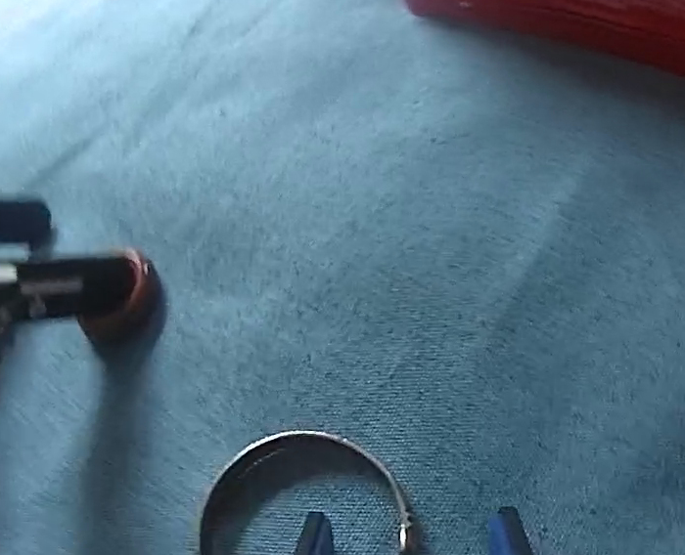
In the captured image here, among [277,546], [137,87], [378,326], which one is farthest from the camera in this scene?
[137,87]

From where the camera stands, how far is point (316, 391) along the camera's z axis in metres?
0.142

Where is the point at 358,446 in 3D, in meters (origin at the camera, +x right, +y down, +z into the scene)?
(0.003, 0.038, 0.132)

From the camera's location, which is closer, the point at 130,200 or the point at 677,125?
the point at 677,125

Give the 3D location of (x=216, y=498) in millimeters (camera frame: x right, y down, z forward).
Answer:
(-30, 51, 132)

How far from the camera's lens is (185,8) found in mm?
272

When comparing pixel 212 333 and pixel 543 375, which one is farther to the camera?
pixel 212 333

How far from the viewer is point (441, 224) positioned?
16.0 centimetres

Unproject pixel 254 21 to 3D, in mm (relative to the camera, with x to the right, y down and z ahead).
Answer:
(-40, -113, 246)

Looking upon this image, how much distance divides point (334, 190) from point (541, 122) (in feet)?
0.219

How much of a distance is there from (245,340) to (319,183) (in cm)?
5.4

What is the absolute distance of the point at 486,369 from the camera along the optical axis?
5.28 inches

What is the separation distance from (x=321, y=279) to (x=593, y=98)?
106mm

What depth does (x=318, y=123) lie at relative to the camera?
0.639 ft

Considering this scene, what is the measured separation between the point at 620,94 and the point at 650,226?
5.6 centimetres

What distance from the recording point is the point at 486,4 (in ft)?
0.669

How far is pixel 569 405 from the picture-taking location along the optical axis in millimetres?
125

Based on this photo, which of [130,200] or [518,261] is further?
[130,200]

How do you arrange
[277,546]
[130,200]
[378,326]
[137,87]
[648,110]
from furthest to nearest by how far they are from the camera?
1. [137,87]
2. [130,200]
3. [648,110]
4. [378,326]
5. [277,546]

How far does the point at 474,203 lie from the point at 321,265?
0.045 m

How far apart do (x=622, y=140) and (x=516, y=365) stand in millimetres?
83

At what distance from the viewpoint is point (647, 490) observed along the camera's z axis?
110 millimetres

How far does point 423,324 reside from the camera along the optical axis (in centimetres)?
14.5
